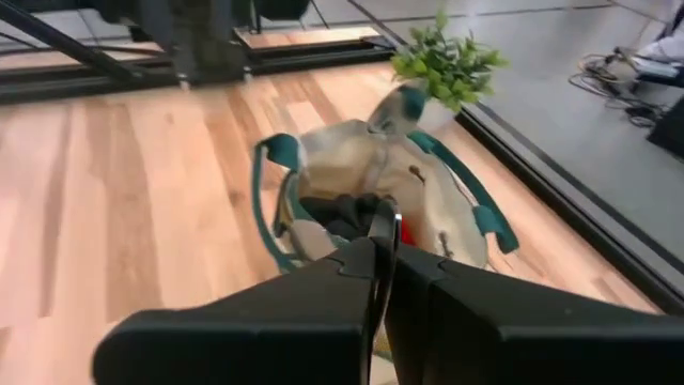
Say the depth of point (164,295). Give it in millimetres. No need to be exact.
334 mm
Quick one: depth of point (389,143), in millimetres? No need to be exact.
325 mm
Measure how much further back point (267,87) is relative to point (84,267). Give it in millimetres. No need to be exact.
275 mm
Point (393,51) or point (171,288), which one's closer?
Point (171,288)
Can you estimate how far point (267,87) is from point (84,267), in millimetres? No need to be exact.
401 mm
In this picture, how far from the camera is point (484,127), in millimetres? No need to be exact.
571 mm
